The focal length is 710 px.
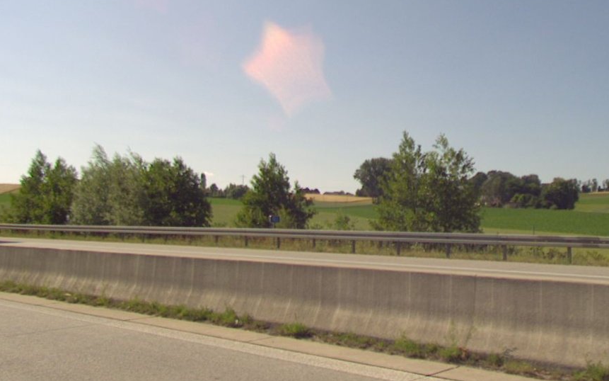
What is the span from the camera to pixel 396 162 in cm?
2901

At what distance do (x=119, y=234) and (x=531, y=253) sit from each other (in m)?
21.1

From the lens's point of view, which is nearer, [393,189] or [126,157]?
[393,189]

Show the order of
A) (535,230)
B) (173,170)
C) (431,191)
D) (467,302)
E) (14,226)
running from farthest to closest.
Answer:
(14,226)
(173,170)
(431,191)
(535,230)
(467,302)

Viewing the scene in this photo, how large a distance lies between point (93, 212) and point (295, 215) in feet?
48.2

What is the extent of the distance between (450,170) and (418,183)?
162 centimetres

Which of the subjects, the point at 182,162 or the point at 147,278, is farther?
the point at 182,162

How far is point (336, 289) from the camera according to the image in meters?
8.18

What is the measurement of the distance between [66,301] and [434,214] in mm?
18100

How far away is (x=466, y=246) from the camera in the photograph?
21.5 metres

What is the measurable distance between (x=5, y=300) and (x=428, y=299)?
819 cm

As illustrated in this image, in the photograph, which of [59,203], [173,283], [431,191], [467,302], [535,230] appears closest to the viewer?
[467,302]

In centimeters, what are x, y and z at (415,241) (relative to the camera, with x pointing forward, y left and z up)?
(2259, -362, -160)

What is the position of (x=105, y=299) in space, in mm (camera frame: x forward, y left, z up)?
(11411, 3149, -1675)

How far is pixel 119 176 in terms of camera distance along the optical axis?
4335 centimetres

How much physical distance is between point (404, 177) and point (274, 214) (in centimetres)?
890

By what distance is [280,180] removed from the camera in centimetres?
3666

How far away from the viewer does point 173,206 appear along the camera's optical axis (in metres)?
40.8

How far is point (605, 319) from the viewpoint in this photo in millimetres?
5936

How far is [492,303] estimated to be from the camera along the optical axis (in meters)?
6.78

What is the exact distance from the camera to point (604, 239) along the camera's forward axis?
60.1 feet

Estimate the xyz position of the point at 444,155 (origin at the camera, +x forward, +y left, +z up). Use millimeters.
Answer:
(28097, -5665, 1361)

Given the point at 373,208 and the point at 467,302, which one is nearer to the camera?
the point at 467,302
